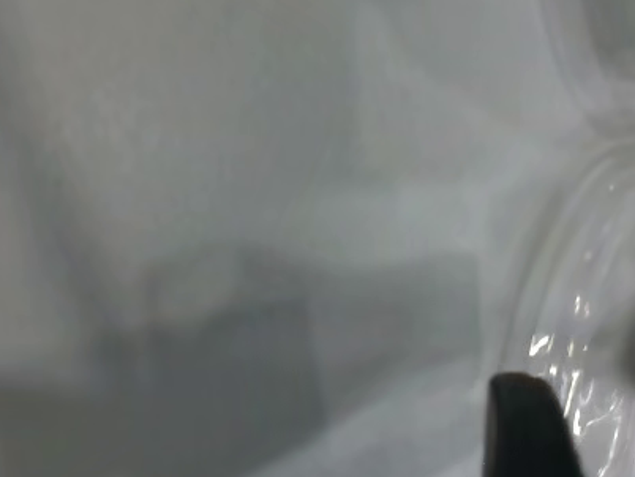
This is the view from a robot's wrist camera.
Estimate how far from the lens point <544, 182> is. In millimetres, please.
162

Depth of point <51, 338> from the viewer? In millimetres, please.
92

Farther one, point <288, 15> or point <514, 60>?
point <514, 60>

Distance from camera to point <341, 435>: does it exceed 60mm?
yes

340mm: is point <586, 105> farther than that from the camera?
no

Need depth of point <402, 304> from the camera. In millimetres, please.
135

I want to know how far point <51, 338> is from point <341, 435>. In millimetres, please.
50

